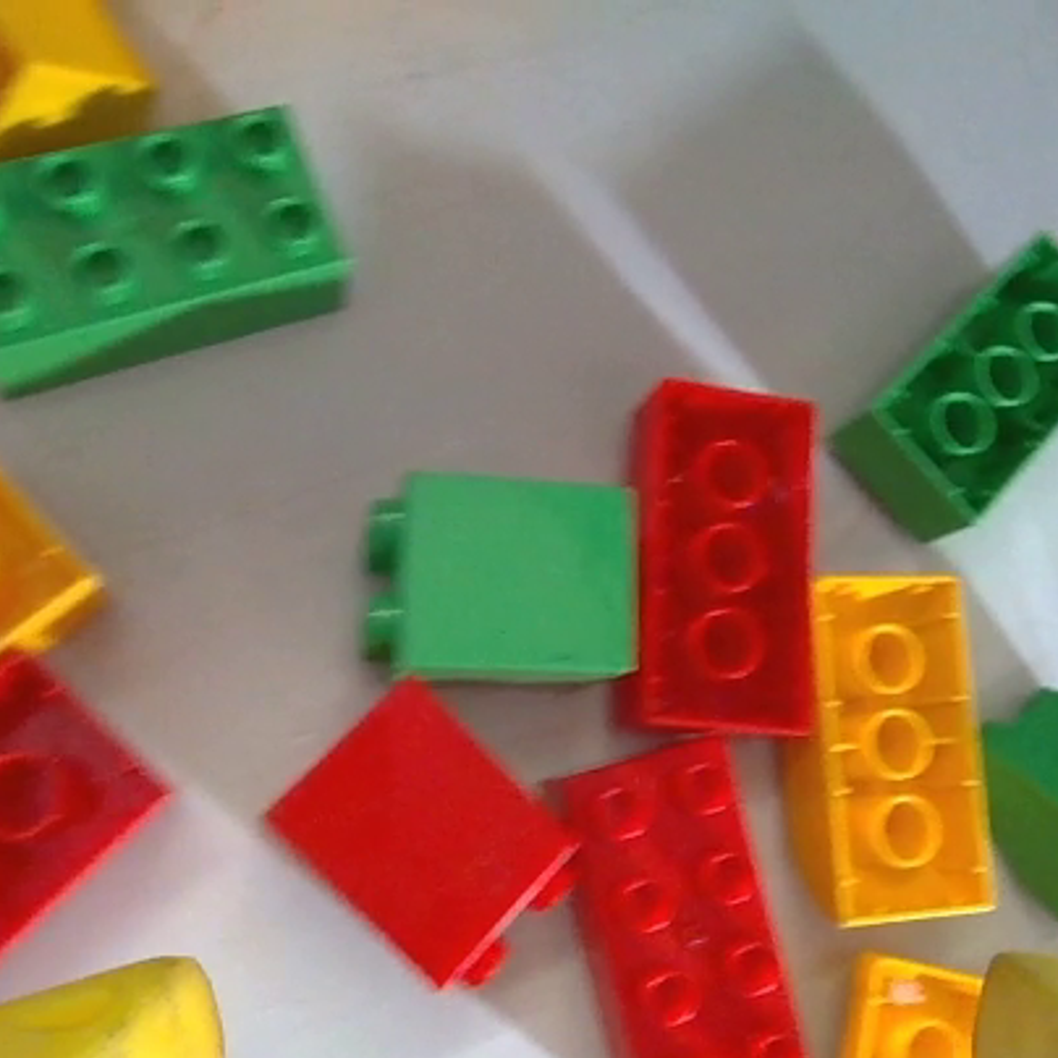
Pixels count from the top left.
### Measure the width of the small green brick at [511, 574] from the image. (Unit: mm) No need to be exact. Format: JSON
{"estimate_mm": 40}

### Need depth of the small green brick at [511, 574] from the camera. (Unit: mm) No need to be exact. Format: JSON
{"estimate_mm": 167}

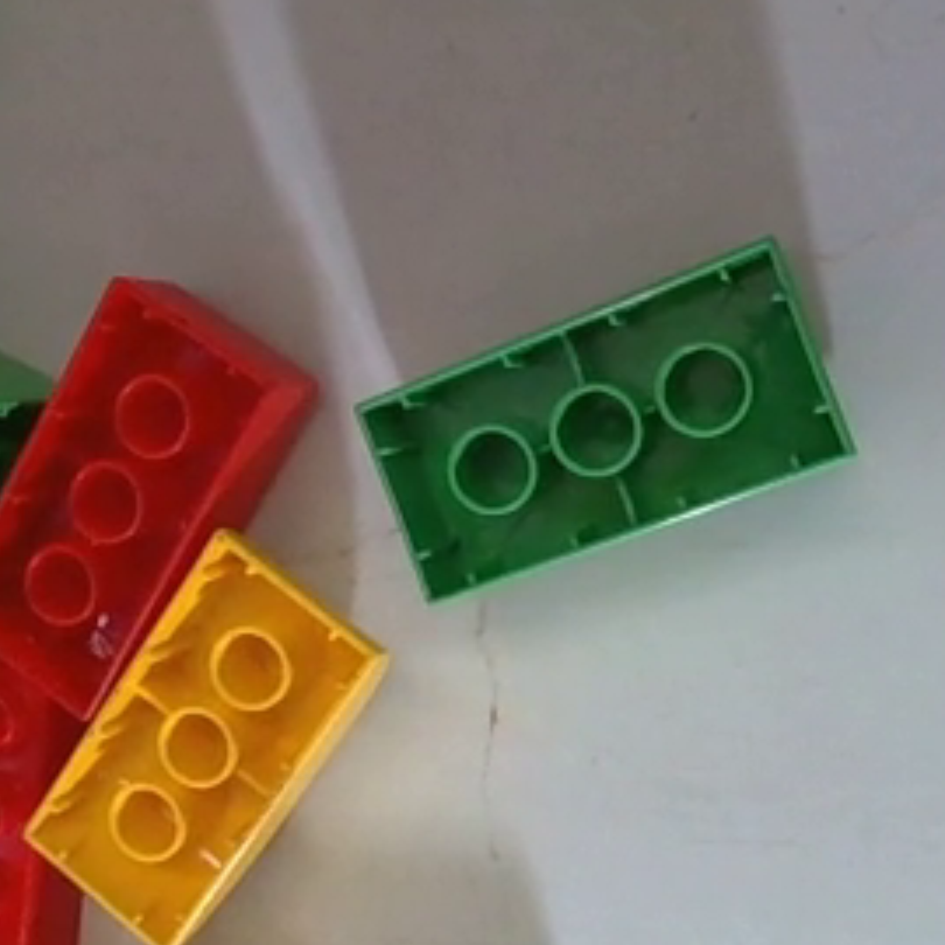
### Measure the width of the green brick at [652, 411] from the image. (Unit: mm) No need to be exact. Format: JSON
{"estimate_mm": 31}

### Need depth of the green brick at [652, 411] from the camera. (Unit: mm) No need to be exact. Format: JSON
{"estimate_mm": 193}

